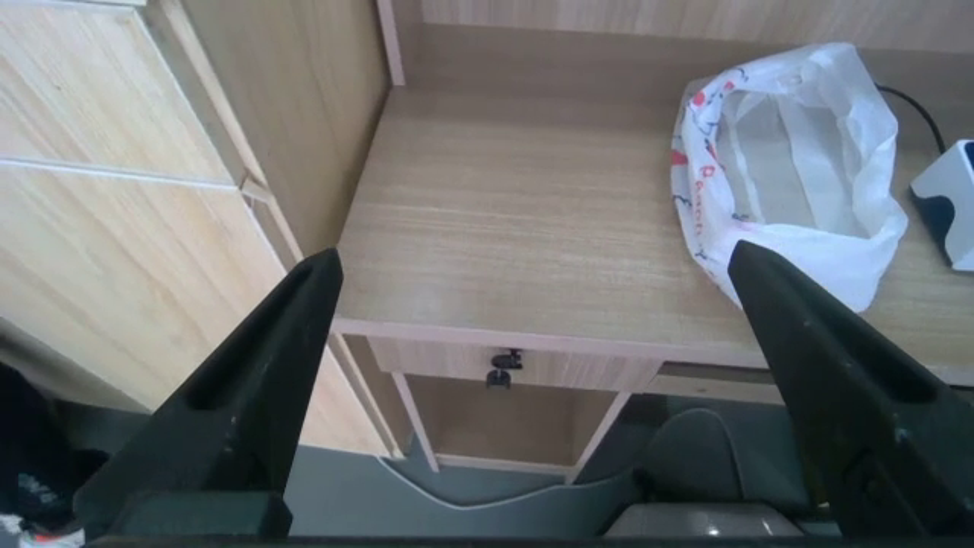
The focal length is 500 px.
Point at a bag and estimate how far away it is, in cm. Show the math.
Location: (784, 152)
Endpoints: (673, 193), (893, 172)
Size in pixels = sqrt((893 - 673)^2 + (193 - 172)^2) = 221 px
Actual size ≈ 22.5 cm
Depth = focal length * actual size / size in pixels = 500 * 22.5 / 221 = 50.9 cm
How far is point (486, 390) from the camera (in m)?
1.02
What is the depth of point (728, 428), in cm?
110.9
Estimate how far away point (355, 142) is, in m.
0.55
